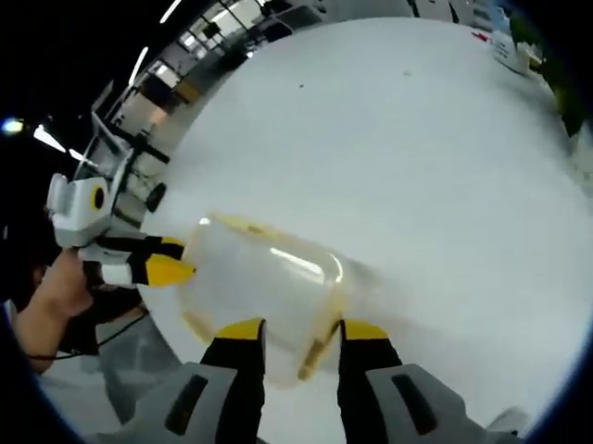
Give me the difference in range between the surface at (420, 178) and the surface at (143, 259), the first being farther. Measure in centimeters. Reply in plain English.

The surface at (420, 178) is more remote from the camera than the surface at (143, 259) by 3.6 centimeters.

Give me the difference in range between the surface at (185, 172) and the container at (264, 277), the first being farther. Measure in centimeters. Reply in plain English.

The surface at (185, 172) is more remote from the camera than the container at (264, 277) by 24.2 centimeters.

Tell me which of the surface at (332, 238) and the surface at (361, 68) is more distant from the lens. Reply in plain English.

Of the surface at (332, 238) and the surface at (361, 68), the camera is farther from the surface at (361, 68).

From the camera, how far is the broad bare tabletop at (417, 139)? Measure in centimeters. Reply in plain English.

The distance between the camera and the broad bare tabletop at (417, 139) comes out to 18.6 centimeters.

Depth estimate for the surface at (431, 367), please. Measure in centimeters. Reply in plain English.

The distance from the camera to the surface at (431, 367) is 11.2 centimeters.

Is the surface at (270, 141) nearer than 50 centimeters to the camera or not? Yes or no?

yes

